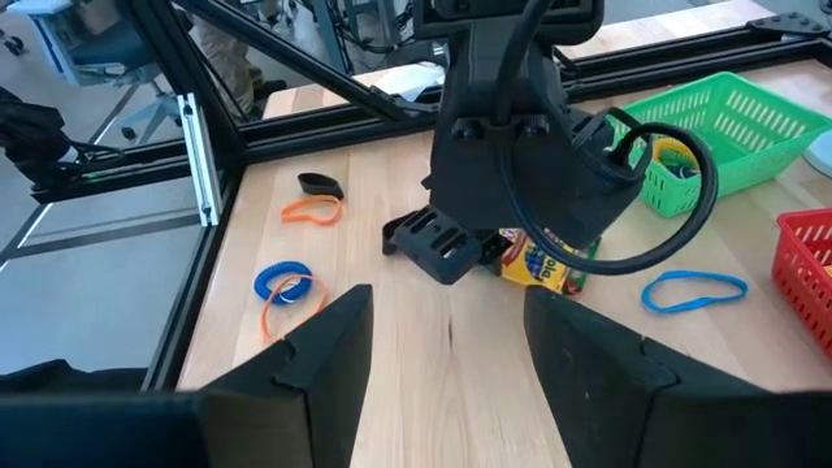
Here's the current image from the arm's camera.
[request] In this image, is the green basket at pixel (x=755, y=129) less than 60 cm from the tips of the fingers? (Y/N)
[reply] Y
[request] What advance is still needed to bring the fingertips level with the red basket at pixel (x=801, y=277)? A rough figure will do.
[reply] roughly 16 cm
[request] gripper to the red basket at pixel (x=801, y=277): go left or go right?
[reply] right
